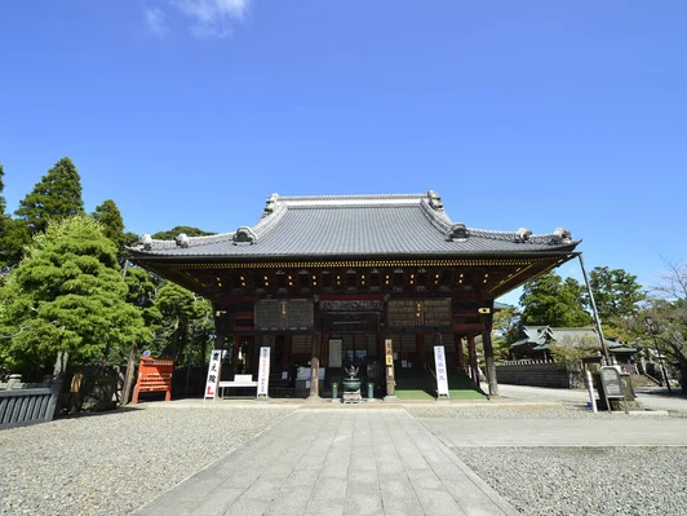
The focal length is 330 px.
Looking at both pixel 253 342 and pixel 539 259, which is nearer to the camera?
pixel 539 259

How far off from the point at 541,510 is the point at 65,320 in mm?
11712

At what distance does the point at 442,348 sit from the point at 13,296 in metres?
15.0

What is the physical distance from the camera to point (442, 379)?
45.8ft

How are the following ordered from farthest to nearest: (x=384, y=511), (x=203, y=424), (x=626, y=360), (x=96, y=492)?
1. (x=626, y=360)
2. (x=203, y=424)
3. (x=96, y=492)
4. (x=384, y=511)

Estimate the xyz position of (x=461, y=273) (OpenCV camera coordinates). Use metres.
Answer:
(5.23, 0.69, 14.42)

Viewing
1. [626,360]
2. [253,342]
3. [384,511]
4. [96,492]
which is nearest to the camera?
[384,511]

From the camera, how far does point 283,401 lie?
14.1 metres

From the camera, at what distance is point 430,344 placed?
19985 millimetres

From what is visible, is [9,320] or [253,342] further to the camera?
[253,342]

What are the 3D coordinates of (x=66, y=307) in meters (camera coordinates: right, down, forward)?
(-8.06, 1.44, 9.92)

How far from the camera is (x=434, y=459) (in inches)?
198

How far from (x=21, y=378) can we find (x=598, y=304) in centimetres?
5899

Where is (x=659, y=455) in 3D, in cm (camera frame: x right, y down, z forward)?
(537, 336, 547)

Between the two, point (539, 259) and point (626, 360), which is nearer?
point (539, 259)

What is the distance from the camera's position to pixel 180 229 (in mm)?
34168

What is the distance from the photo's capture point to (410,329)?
48.0 feet

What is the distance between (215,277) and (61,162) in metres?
26.6

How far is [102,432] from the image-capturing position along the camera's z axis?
26.4 ft

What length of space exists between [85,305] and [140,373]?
20.8 ft

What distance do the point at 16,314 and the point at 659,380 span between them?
130ft

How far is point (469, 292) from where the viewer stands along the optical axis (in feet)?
49.2

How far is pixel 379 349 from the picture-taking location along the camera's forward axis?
18.6 metres
